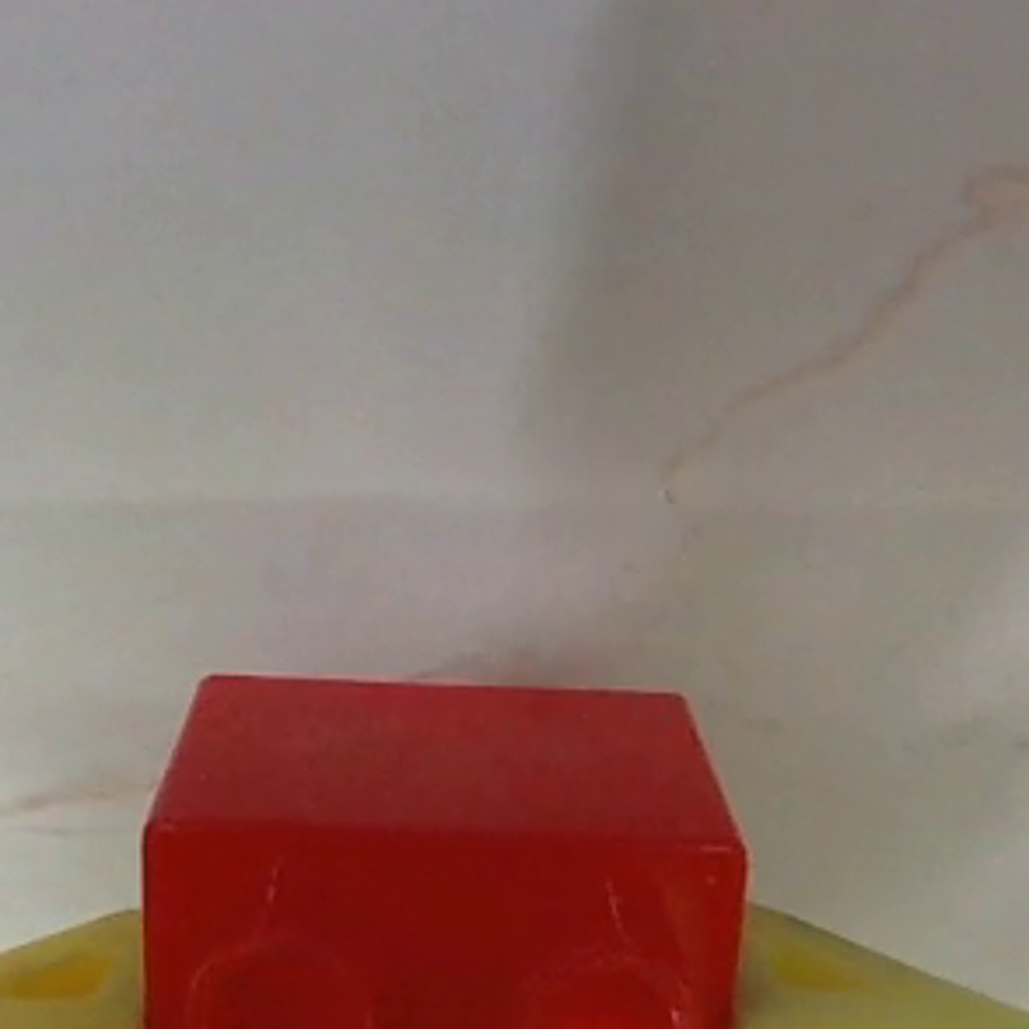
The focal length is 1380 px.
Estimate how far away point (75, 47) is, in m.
0.09
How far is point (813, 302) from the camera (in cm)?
9.4
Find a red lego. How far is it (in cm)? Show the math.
Location: (446, 911)
Edge pixels: (148, 1004), (733, 1004)
Apparent span = 733 - 148 = 585 px
Real span ≈ 3.2 cm
Depth = focal length × real span / apparent span = 1380 × 3.2 / 585 = 7.5 cm
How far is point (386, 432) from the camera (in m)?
0.10
